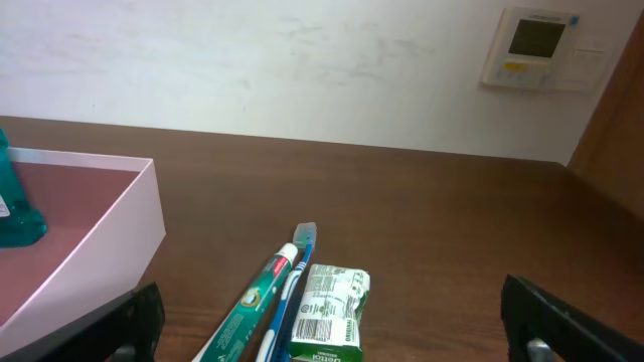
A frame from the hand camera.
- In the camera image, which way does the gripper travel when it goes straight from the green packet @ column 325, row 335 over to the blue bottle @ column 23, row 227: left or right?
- left
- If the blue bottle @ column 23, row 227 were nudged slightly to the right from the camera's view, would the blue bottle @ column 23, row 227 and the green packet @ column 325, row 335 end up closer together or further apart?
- closer together
